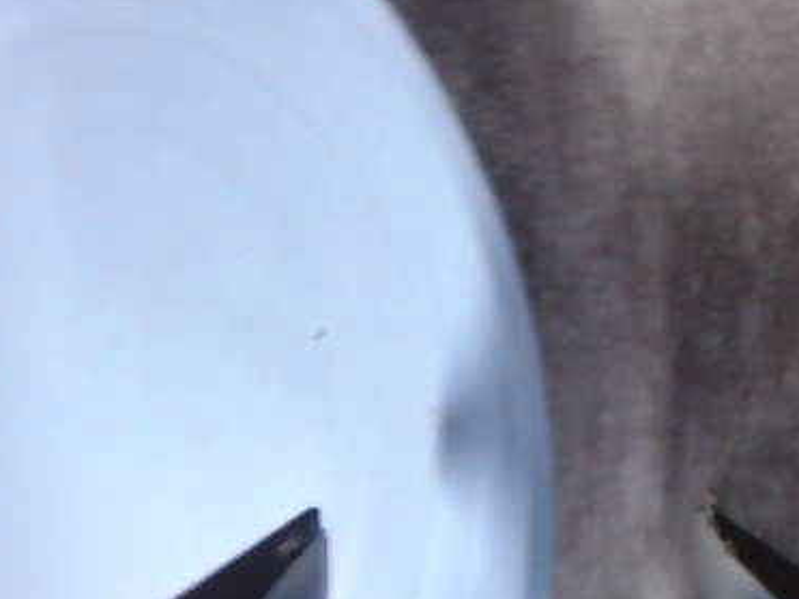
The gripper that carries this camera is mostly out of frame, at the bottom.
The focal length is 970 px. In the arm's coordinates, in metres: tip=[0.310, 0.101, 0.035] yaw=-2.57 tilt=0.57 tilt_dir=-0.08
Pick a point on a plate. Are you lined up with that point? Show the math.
Plate: at (84, 265)
Spot straight below the gripper: (594, 536)
Error right in the picture ≈ -0.094 m
Error up in the picture ≈ 0.041 m
Picture right, in the arm's axes = (cos(yaw), sin(yaw)) = (cos(-2.57), sin(-2.57)) = (-0.841, -0.541)
Picture up, in the arm's axes = (-sin(yaw), cos(yaw)) = (0.541, -0.841)
Move = error right × picture right + error up × picture up = -0.094 × (-0.841, -0.541) + 0.041 × (0.541, -0.841) = (0.101, 0.016) m
Target = tip + move = (0.310, 0.101) + (0.101, 0.016) = (0.411, 0.117) m
Distance to move = √(0.101² + 0.016²) = 0.102 m
Lined up (within 0.02 m)? 0.102 ≥ 0.02, so no
